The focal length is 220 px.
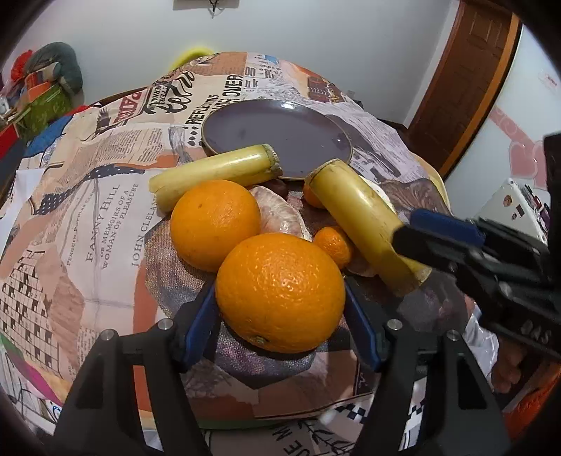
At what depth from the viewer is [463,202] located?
100.0cm

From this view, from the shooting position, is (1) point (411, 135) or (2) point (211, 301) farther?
(1) point (411, 135)

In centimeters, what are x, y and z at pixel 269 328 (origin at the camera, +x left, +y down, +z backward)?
(0.5, 4.2, -8.2)

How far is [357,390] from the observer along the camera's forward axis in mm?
108

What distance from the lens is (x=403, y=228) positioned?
4.05 inches

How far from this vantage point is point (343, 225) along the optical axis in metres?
0.147

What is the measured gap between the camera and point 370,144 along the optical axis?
1.059 feet

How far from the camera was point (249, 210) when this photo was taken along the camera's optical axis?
0.131 m

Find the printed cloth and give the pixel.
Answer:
(88, 210)

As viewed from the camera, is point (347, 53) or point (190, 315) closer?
point (190, 315)

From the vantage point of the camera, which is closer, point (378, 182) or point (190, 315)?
point (190, 315)

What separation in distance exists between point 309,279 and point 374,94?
2.169 meters

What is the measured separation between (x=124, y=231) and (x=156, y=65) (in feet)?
4.917

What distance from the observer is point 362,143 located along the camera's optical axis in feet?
1.025

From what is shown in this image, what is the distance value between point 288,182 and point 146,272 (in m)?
0.155

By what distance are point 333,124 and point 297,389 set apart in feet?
1.067

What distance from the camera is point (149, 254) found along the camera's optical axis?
0.136 metres

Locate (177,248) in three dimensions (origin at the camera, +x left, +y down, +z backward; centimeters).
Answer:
(6.5, 1.4, -12.3)
